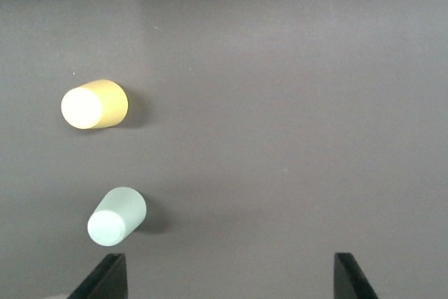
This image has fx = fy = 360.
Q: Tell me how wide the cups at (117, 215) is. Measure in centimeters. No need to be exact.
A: 7 centimeters.
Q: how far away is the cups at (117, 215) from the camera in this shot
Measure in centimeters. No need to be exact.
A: 50 centimeters.
